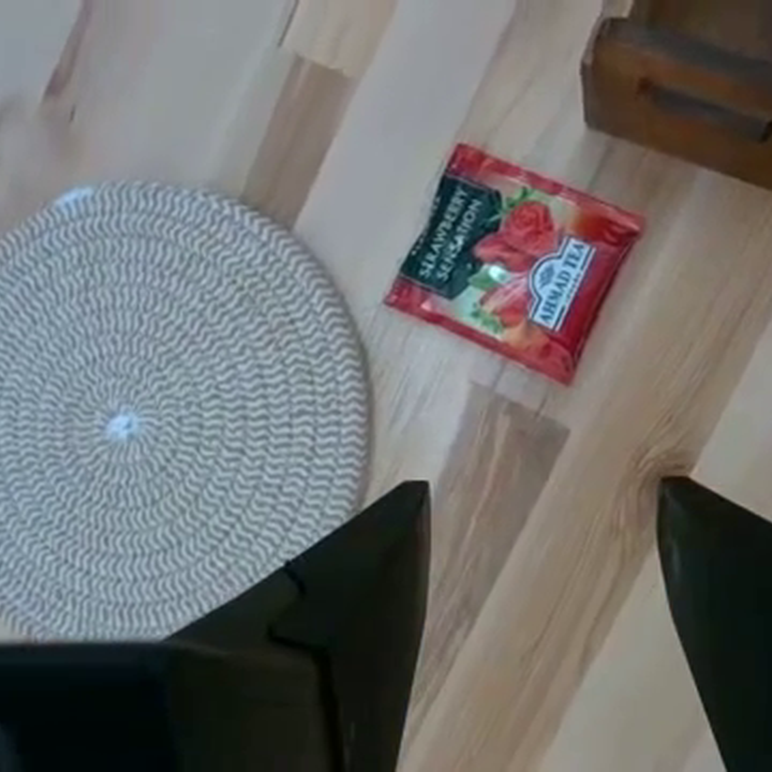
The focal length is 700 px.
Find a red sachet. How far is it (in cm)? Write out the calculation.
Location: (515, 258)
Endpoints: (429, 223), (601, 300)
Apparent span = sqrt((601 - 429)**2 + (300 - 223)**2) = 188 px
Actual span ~ 6.9 cm
Depth = focal length * actual span / apparent span = 700 * 6.9 / 188 = 25.7 cm
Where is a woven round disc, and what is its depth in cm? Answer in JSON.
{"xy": [144, 389], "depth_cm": 27.2}
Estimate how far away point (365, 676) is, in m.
0.071
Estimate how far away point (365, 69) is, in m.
0.266
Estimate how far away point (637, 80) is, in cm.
19.8
